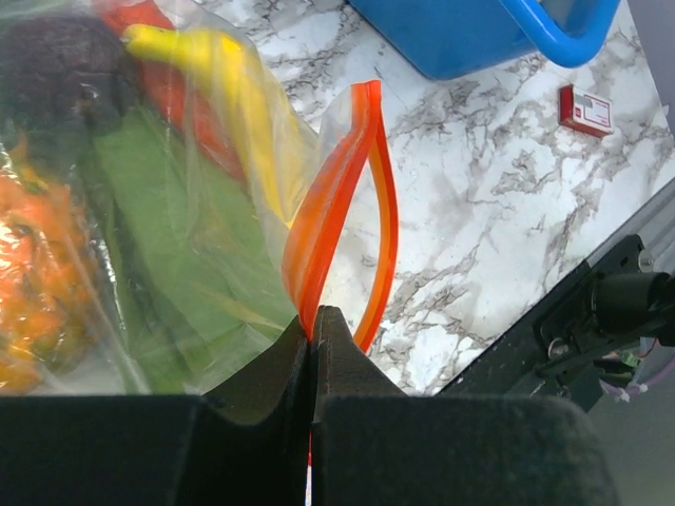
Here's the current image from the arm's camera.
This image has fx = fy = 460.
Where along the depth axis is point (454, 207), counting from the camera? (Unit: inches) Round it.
15

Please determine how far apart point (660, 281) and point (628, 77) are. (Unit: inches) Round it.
11

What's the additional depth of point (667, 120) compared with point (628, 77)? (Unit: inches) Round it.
3

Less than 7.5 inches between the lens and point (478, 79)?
no

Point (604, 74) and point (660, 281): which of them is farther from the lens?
point (604, 74)

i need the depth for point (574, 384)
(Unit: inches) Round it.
17

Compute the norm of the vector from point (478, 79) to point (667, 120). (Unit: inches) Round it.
15

